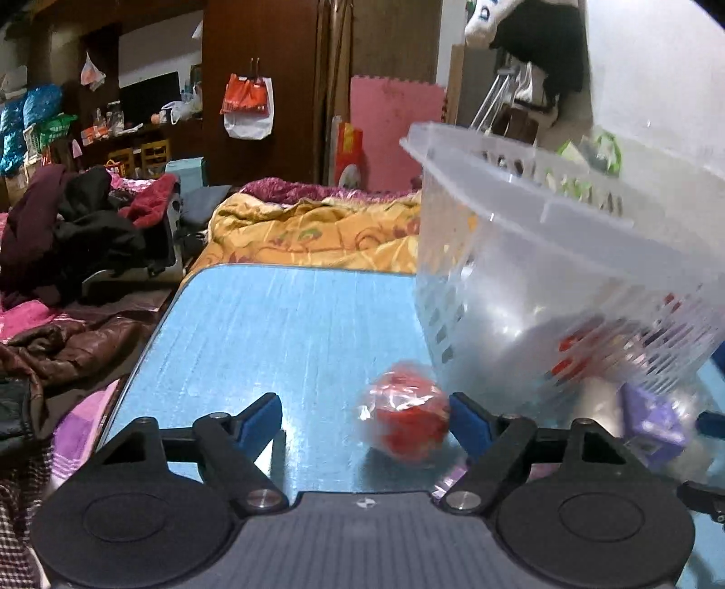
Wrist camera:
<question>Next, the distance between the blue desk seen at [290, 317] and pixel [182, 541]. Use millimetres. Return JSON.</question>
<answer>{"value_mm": 188}</answer>
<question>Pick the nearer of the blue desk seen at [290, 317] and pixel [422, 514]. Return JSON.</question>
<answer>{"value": "pixel [422, 514]"}</answer>
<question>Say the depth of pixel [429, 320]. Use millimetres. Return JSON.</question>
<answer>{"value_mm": 213}</answer>
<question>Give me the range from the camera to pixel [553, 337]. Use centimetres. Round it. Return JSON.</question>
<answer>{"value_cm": 13}</answer>
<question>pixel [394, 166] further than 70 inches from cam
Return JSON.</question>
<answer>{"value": true}</answer>
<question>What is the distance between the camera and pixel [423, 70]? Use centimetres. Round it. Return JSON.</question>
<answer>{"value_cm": 206}</answer>
